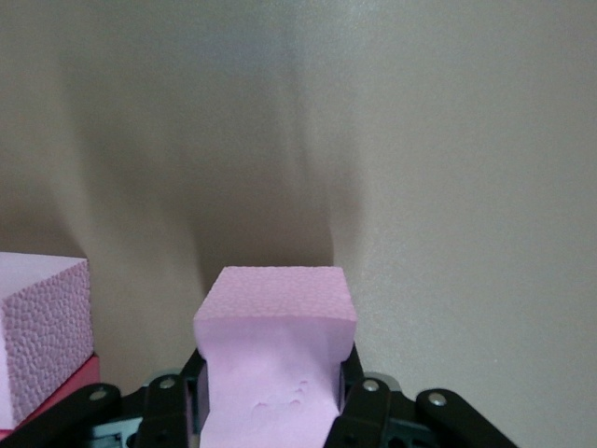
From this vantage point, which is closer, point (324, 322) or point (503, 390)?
point (324, 322)

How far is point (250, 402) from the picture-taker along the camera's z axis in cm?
13.8

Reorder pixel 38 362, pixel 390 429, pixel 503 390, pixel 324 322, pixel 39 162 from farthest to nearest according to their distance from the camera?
pixel 503 390
pixel 39 162
pixel 38 362
pixel 324 322
pixel 390 429

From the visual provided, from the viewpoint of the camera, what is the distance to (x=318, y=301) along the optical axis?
0.142 m

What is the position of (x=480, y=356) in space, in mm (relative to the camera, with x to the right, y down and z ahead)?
(103, 74, 207)

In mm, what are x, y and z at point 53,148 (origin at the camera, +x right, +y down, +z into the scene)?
(-130, -41, 188)

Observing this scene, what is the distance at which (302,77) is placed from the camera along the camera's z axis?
0.587 ft

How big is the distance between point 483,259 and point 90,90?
224mm

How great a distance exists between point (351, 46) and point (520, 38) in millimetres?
82

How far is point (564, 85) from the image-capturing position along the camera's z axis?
178 mm

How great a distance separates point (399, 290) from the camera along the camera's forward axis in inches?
7.86

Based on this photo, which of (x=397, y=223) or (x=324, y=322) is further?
(x=397, y=223)

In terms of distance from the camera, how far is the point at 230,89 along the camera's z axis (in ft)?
0.592

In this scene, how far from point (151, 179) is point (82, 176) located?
0.037m

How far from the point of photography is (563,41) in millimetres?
174

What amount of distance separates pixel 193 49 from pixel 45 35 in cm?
7.3

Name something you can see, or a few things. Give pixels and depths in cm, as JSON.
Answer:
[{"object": "pink cube", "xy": [275, 360], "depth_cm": 13.4}]

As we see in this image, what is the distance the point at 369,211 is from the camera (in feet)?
0.628
